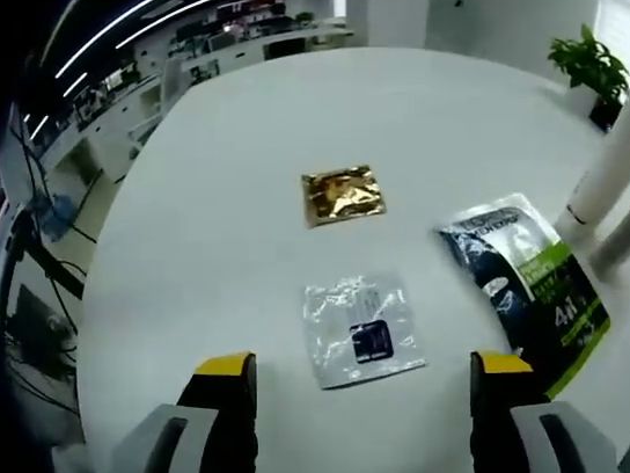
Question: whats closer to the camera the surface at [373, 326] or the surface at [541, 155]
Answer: The surface at [373, 326]

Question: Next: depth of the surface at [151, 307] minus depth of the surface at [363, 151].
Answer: -7.9 centimetres

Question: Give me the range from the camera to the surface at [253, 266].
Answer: 17.1 centimetres

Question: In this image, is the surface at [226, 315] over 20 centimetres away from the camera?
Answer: No

